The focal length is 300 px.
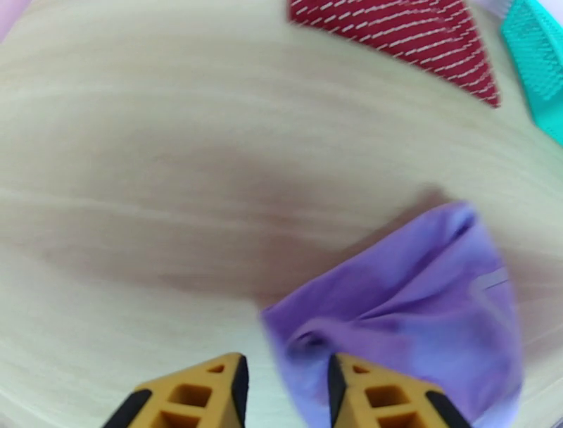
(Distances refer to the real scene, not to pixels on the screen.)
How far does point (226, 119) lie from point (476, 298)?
8.16 inches

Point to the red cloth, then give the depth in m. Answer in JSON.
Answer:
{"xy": [415, 36], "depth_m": 0.200}

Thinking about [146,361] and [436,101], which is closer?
[146,361]

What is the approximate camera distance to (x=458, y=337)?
151 mm

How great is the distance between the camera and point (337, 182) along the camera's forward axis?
0.196 m

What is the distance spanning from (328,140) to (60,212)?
7.88 inches

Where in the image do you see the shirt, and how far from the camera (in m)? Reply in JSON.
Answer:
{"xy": [415, 310], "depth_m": 0.161}

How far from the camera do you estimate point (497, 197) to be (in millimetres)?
222

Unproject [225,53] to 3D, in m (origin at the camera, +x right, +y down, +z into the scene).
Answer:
(-0.046, -0.130, 0.200)

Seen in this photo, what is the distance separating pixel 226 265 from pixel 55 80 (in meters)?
0.228

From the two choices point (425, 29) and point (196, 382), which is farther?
point (425, 29)

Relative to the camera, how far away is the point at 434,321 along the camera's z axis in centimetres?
15.1

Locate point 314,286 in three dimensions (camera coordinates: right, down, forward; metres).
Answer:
(0.017, 0.039, 0.172)

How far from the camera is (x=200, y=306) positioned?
169 mm

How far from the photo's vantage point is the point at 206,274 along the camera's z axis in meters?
0.173

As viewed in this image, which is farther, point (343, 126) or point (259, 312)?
point (343, 126)

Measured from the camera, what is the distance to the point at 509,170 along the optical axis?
0.761ft

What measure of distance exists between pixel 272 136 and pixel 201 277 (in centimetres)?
10.3

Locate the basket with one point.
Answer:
(538, 64)

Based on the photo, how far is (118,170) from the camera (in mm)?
173
